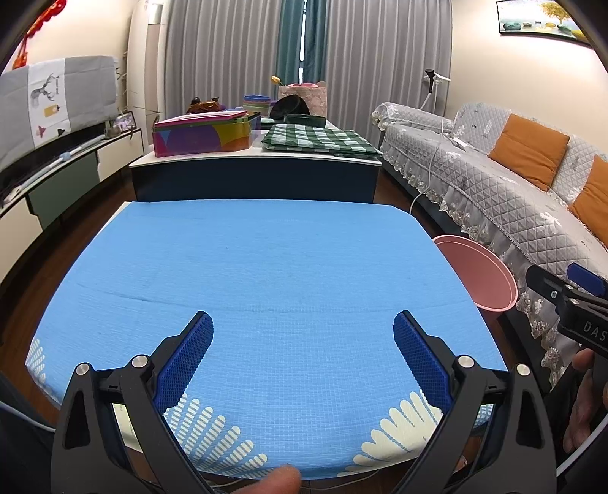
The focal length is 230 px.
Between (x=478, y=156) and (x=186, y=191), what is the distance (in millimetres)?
1439

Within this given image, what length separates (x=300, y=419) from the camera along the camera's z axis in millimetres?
169

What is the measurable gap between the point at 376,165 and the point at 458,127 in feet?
5.77

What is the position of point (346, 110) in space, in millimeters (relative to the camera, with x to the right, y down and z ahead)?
(406, -1329, 1959)

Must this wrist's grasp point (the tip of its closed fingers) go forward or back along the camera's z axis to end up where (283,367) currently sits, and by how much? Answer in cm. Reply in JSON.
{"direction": "forward", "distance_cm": 8.2}

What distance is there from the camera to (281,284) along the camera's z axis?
306 millimetres

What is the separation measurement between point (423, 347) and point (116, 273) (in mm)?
400

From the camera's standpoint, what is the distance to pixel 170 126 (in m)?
0.41

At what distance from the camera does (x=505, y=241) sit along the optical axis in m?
0.57

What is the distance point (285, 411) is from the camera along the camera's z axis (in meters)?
0.17

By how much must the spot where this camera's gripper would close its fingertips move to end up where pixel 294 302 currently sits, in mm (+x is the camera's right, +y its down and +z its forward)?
(-12, 32, 152)

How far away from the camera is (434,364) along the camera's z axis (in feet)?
0.22

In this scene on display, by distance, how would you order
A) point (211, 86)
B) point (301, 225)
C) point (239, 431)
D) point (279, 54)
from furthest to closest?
1. point (211, 86)
2. point (279, 54)
3. point (301, 225)
4. point (239, 431)

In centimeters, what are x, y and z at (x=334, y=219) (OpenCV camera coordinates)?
(5.9, -5.4, 44.9)

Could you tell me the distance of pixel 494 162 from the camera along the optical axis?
39.49 inches

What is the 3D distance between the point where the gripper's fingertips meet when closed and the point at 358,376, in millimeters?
135

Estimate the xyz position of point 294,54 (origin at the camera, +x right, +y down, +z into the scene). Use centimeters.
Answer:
(-8.7, -175.5, 158.6)

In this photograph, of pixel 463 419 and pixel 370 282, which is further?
pixel 370 282

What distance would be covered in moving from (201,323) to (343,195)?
0.46m

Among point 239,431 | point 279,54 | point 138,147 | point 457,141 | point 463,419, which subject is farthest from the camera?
point 279,54

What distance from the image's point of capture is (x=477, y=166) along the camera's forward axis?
0.72m

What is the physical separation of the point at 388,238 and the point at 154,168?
1.720 feet

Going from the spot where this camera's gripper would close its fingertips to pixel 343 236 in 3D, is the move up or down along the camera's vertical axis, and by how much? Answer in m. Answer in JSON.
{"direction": "up", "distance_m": 0.055}

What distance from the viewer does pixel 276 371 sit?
20.8 centimetres

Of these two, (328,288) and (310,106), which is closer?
(328,288)

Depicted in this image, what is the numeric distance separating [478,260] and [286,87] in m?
0.95

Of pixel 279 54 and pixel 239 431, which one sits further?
pixel 279 54
